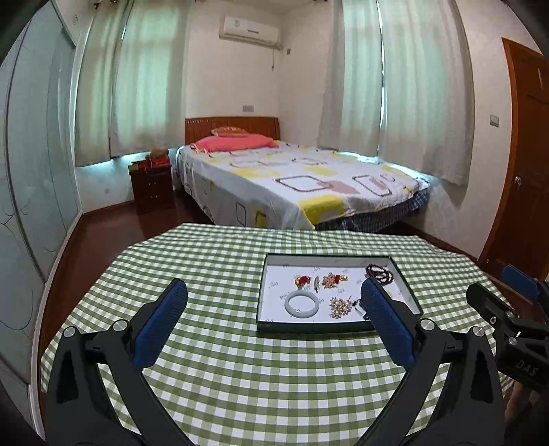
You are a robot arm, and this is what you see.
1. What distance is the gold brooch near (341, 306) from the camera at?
Close to 37.8 cm.
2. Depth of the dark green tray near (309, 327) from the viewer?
Looks like 32.2 cm.
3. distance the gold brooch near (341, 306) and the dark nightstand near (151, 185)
Straight line: 210.5 cm.
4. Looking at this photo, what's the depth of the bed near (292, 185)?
Estimated at 90.5 cm.
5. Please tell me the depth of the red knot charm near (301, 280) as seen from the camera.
Looks like 45.0 cm.
